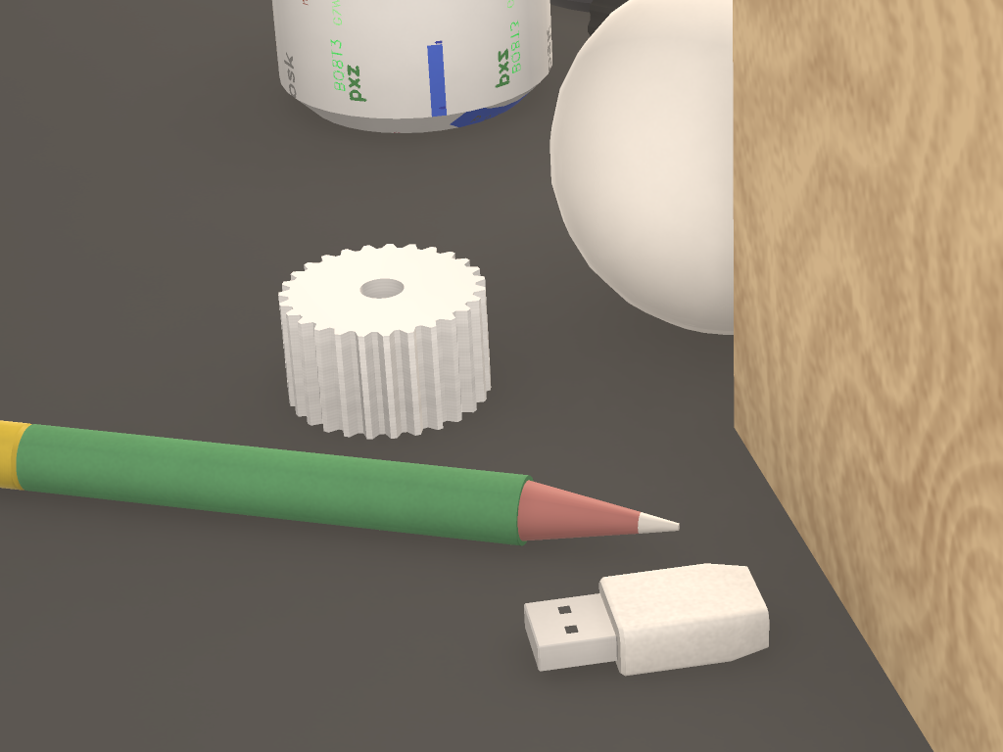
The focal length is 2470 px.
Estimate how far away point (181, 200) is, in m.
0.525
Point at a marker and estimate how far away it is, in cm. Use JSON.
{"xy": [306, 487], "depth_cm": 40.0}
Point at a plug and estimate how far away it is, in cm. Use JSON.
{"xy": [652, 621], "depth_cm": 36.2}
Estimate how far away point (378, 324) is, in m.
0.425
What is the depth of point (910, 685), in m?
0.352
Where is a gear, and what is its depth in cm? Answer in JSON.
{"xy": [386, 340], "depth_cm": 42.1}
